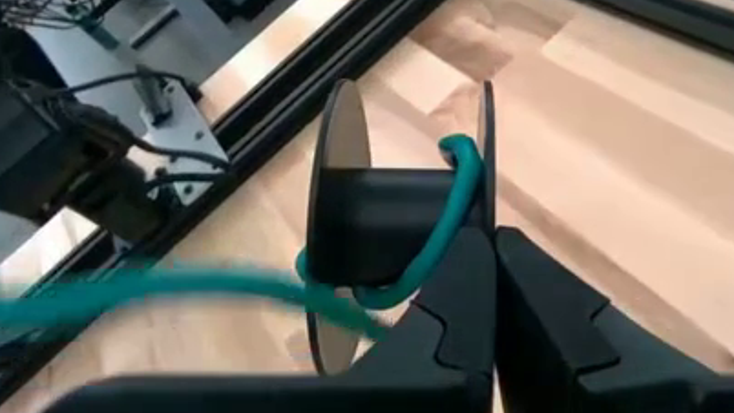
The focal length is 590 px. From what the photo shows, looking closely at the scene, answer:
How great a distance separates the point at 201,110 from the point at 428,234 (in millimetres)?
541

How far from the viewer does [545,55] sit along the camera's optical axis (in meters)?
0.41

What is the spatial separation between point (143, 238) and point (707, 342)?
0.41m

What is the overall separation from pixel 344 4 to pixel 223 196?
8.04 inches

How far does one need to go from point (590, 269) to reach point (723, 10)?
0.18 m

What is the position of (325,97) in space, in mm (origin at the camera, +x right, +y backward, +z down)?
(-34, -503, -93)

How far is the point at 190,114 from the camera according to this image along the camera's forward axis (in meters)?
0.57

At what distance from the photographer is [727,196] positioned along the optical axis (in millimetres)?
287

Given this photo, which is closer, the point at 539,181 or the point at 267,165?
the point at 539,181

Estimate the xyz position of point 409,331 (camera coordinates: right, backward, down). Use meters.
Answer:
(0.005, -0.068, 0.014)

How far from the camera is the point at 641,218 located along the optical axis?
307mm

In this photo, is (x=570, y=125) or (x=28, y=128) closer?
(x=570, y=125)

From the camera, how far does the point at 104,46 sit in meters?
2.96

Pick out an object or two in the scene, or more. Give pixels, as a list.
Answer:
- cord [464,178]

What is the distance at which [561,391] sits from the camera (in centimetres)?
6.3

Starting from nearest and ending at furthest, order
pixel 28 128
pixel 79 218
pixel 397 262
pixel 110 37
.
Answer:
pixel 397 262, pixel 28 128, pixel 79 218, pixel 110 37

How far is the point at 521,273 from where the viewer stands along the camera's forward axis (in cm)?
8.2

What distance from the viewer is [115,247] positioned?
0.52 metres
